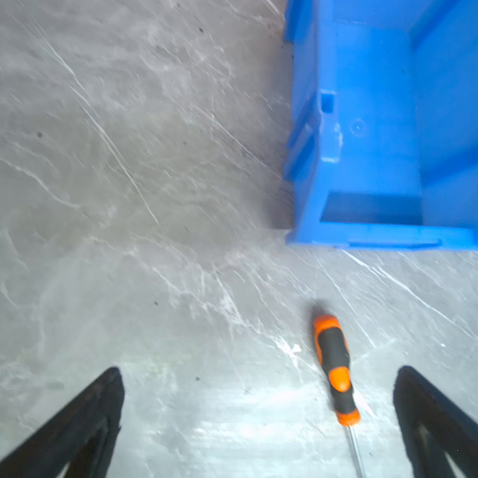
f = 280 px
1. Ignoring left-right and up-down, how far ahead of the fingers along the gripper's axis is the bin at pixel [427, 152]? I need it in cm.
In the gripper's forward direction, the gap from the tips to the bin at pixel [427, 152] measures 20.9 cm.
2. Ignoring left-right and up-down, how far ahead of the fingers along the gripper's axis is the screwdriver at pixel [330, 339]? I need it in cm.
In the gripper's forward direction, the gap from the tips to the screwdriver at pixel [330, 339] measures 10.1 cm.
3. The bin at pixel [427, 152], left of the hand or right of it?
Measured against the claw, the bin at pixel [427, 152] lies right.
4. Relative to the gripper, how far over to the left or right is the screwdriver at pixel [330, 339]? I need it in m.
Taken left-right from the claw, the screwdriver at pixel [330, 339] is located 0.055 m to the right.
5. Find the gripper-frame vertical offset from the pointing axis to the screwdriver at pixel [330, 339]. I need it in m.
The up/down move of the end effector in its own frame that lines it up with the screwdriver at pixel [330, 339] is 0.092 m down.
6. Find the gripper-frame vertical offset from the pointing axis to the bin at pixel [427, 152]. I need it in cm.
In the gripper's own frame, the vertical correction needed to align with the bin at pixel [427, 152] is 2.4 cm up.
